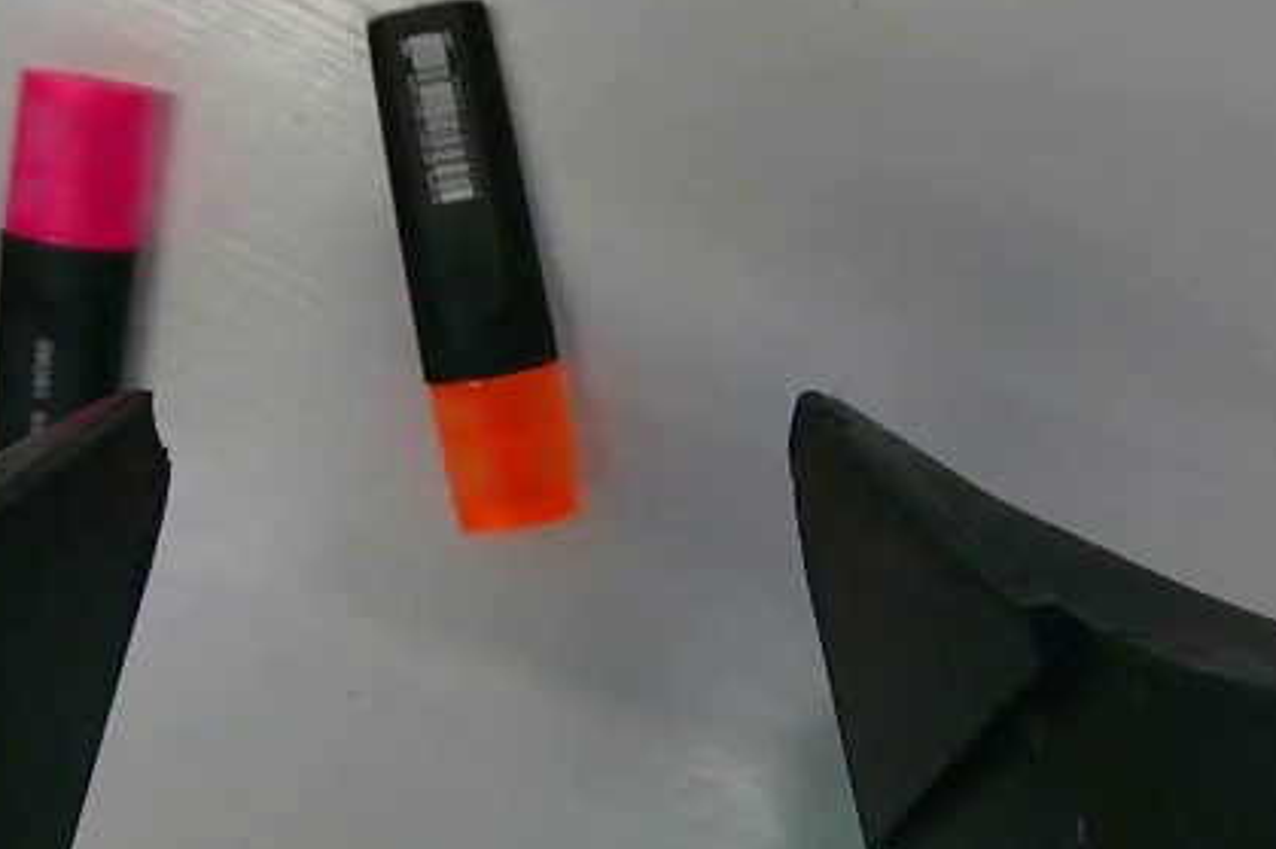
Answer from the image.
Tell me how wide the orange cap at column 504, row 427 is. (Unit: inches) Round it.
1
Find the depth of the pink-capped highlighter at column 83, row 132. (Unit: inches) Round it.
9
